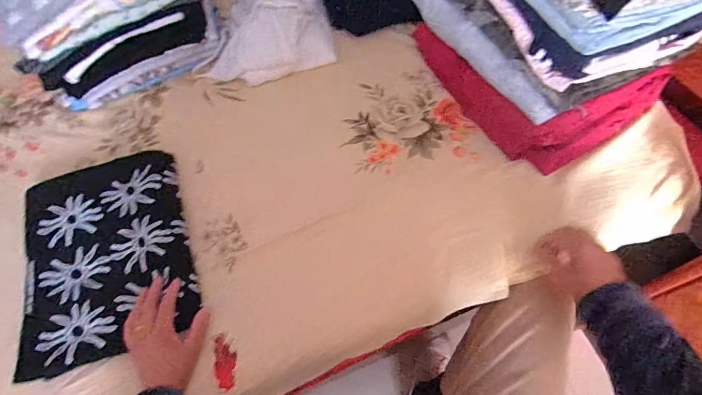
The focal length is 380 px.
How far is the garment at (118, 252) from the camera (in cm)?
57.0
